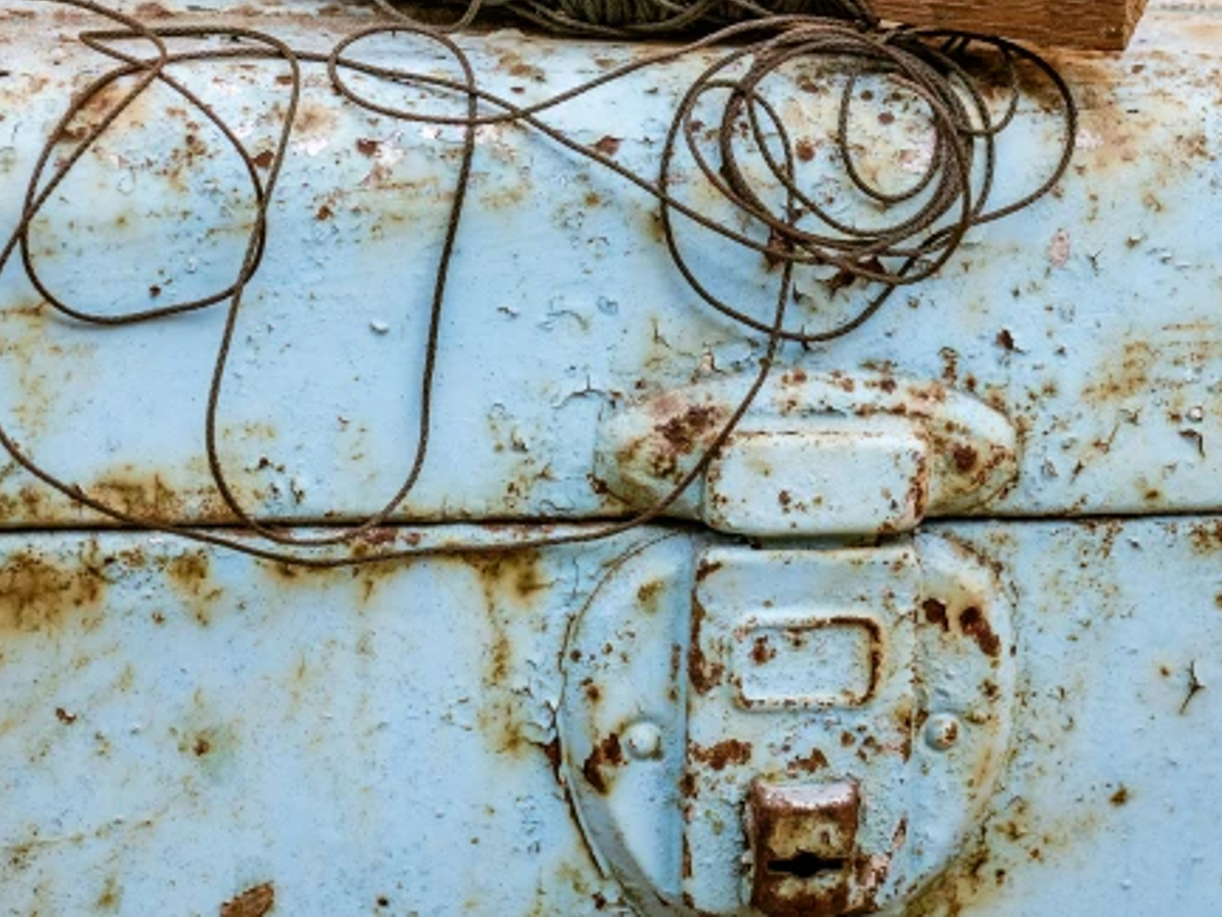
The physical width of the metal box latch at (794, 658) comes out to 4.9 centimetres.
